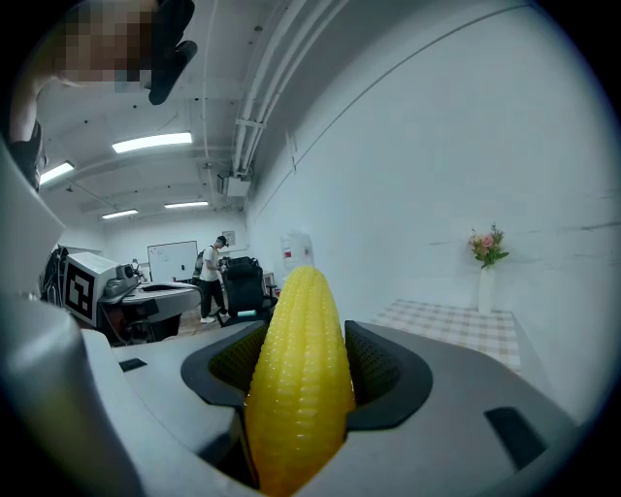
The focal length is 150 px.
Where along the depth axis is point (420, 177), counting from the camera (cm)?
58.8 cm.

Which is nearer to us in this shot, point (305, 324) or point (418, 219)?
Point (305, 324).

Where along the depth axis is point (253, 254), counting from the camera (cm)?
464.2 cm.

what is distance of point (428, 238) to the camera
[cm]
61.2 cm.

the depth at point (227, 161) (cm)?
252.8 cm.

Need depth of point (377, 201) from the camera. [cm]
83.2 cm.

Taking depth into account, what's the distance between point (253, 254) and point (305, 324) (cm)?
489.0 cm.

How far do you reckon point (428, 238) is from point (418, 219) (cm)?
10.6 cm.

